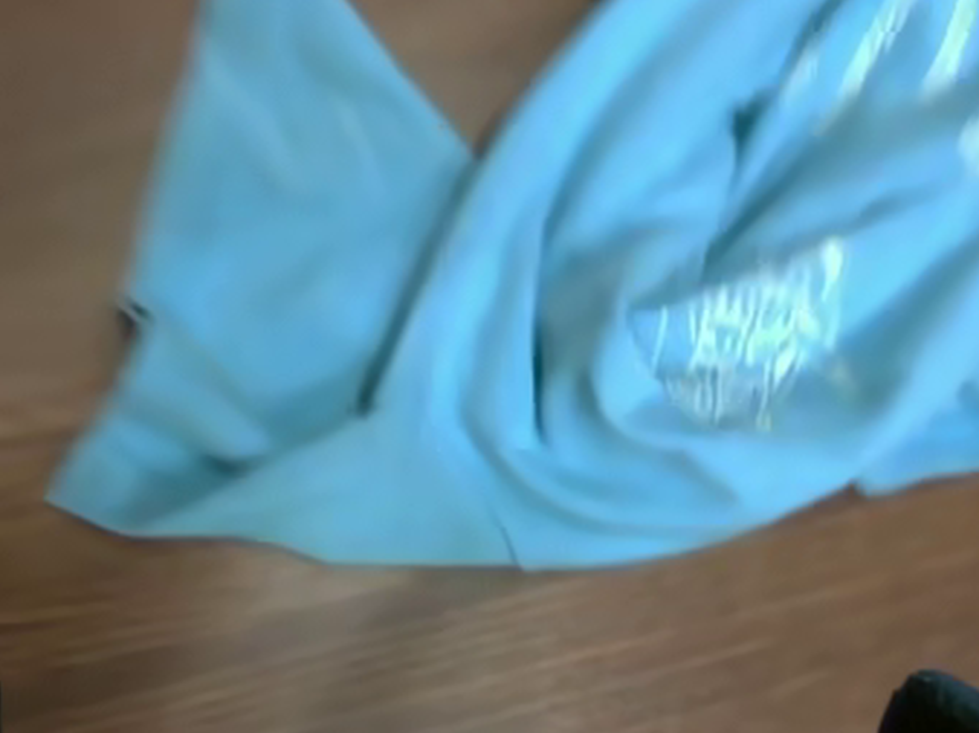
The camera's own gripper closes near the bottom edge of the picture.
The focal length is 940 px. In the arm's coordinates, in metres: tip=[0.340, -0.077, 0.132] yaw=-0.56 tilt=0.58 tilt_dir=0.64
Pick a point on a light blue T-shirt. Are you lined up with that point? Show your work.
Light blue T-shirt: pixel (548, 352)
Going straight down, the gripper lands at: (310, 548)
Error right in the picture ≈ 0.062 m
Error up in the picture ≈ 0.050 m
Picture right, in the arm's axes = (cos(yaw), sin(yaw)) = (cos(-0.56), sin(-0.56)) = (0.847, -0.531)
Picture up, in the arm's axes = (-sin(yaw), cos(yaw)) = (0.531, 0.847)
Move = error right × picture right + error up × picture up = 0.062 × (0.847, -0.531) + 0.050 × (0.531, 0.847) = (0.079, 0.009) m
New position = tip + move = (0.340, -0.077) + (0.079, 0.009) = (0.419, -0.068) m
Distance to move = √(0.079² + 0.009²) = 0.080 m
Lined up (within 0.02 m)? 0.080 ≥ 0.02, so no
